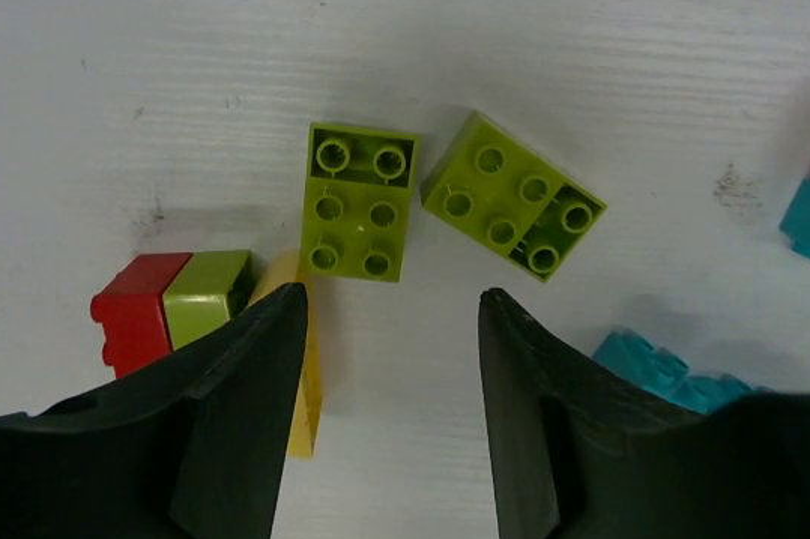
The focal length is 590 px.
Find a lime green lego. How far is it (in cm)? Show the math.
Position in the image: (492, 188)
Opposite edges: (481, 242), (541, 158)
Apparent size = sqrt((541 - 481)^2 + (242 - 158)^2) = 103 px
Actual size: about 3.1 cm
Depth = focal length * actual size / apparent size = 590 * 3.1 / 103 = 17.8 cm
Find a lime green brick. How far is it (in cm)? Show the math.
Position in the image: (211, 290)
Opposite edges: (166, 311), (251, 269)
Apparent size = sqrt((251 - 166)^2 + (311 - 269)^2) = 95 px
Actual size: about 3.1 cm
Depth = focal length * actual size / apparent size = 590 * 3.1 / 95 = 19.3 cm
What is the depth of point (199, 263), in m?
0.193
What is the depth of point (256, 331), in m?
0.109
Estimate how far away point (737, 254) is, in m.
0.208
